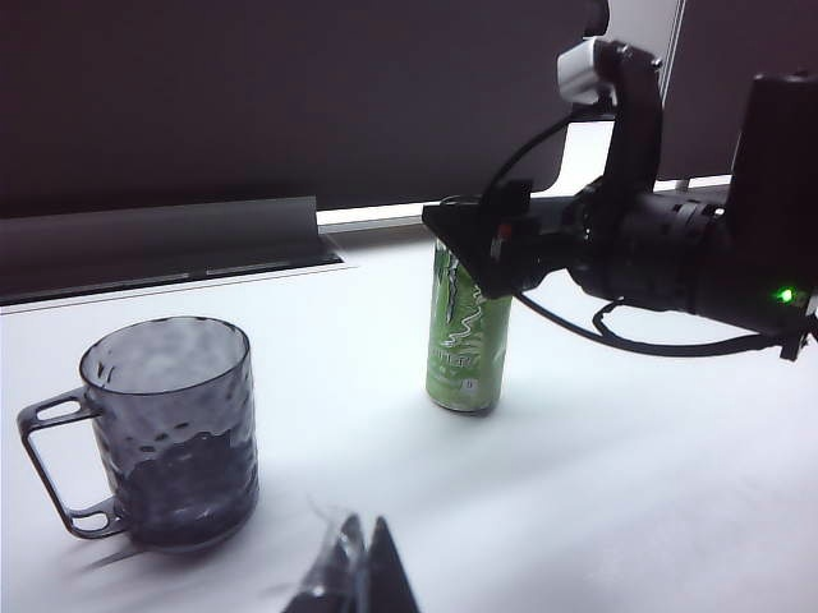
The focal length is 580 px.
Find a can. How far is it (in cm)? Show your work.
Location: (469, 322)
Edge pixels: (431, 324), (506, 329)
Size in pixels = √((506 − 431)² + (329 − 324)²) = 75 px
Actual size ≈ 5.1 cm
Distance = focal length × actual size / size in pixels = 580 × 5.1 / 75 = 39.4 cm
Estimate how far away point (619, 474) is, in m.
0.363
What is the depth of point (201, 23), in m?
0.604
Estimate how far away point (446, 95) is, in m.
0.760
